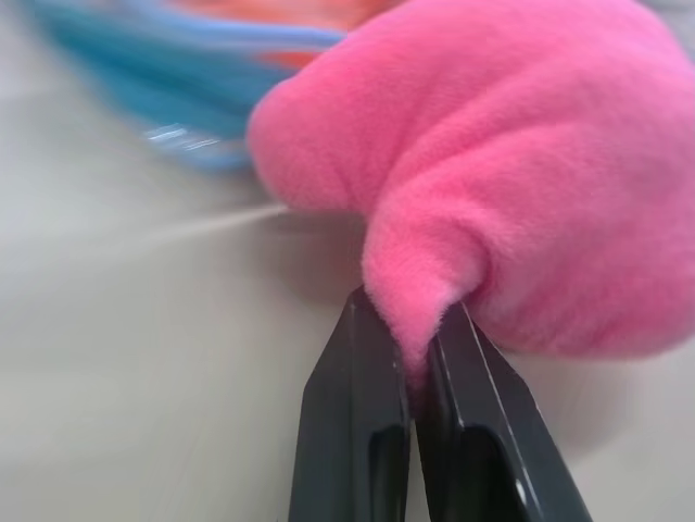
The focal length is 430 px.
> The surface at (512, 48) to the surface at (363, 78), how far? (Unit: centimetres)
Somewhere around 2.8 cm.
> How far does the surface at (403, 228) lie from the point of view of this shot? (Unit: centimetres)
7.2 cm, roughly.
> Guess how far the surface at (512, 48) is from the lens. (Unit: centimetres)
Estimated at 7.6 cm.
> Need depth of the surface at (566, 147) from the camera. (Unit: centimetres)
About 6.9 cm from the camera.
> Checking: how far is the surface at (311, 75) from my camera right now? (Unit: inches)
The camera is 3.5 in from the surface at (311, 75).
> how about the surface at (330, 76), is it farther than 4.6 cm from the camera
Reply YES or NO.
YES
